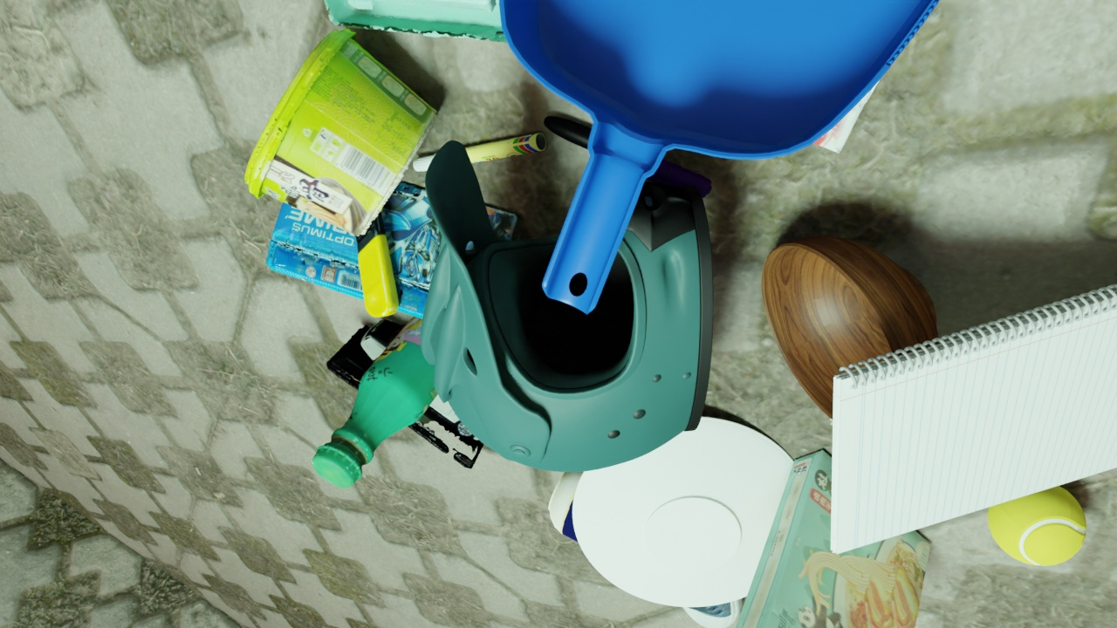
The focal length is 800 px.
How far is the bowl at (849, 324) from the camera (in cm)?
54.7
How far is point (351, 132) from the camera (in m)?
0.57
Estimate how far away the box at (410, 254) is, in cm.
75.3
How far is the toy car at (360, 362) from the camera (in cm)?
86.8
